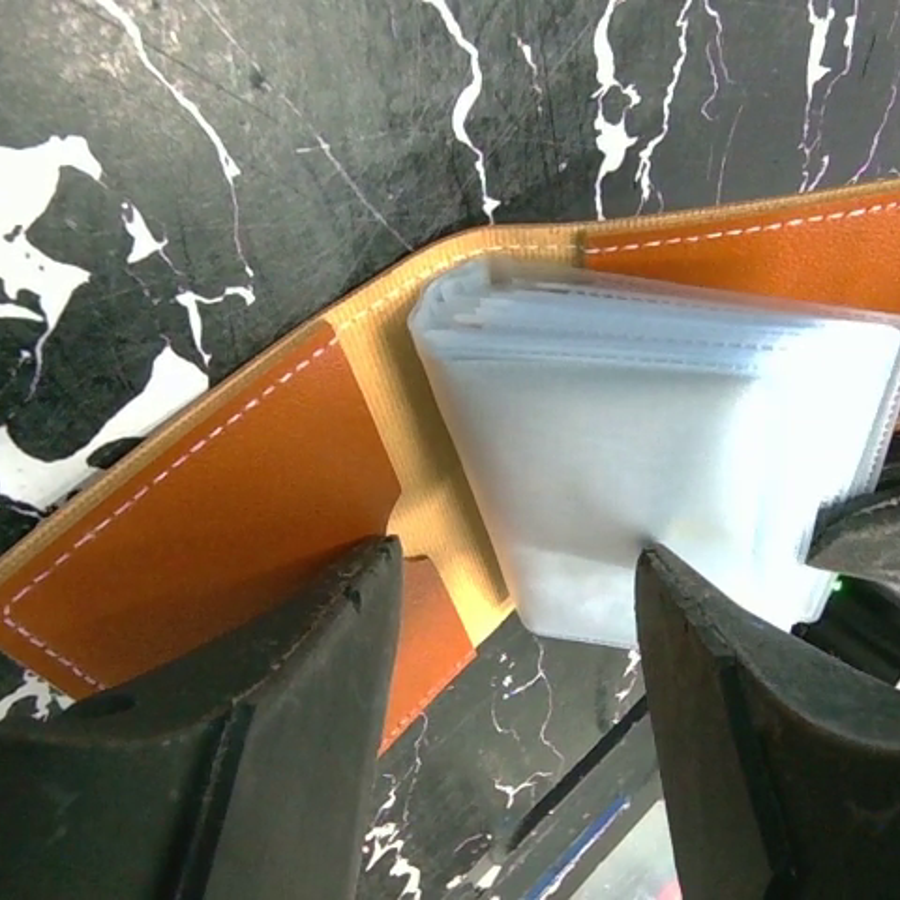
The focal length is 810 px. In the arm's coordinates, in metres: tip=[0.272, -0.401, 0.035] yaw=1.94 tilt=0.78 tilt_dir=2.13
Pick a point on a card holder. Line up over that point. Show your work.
Card holder: at (299, 464)
Going straight down, the gripper lands at: (501, 545)
Gap right in the image ≈ -0.029 m
Gap up in the image ≈ 0.033 m
Image right, in the arm's axes = (cos(yaw), sin(yaw)) = (cos(1.94), sin(1.94)) = (-0.361, 0.933)
Image up, in the arm's axes = (-sin(yaw), cos(yaw)) = (-0.933, -0.361)
Move = gap right * image right + gap up * image up = -0.029 * (-0.361, 0.933) + 0.033 * (-0.933, -0.361) = (-0.020, -0.039) m
New position = tip + move = (0.272, -0.401) + (-0.020, -0.039) = (0.252, -0.440) m
Length of the move = sqrt((-0.020)^2 + (-0.039)^2) = 0.044 m
Lined up already (within 0.02 m)? 0.044 >= 0.02, so no
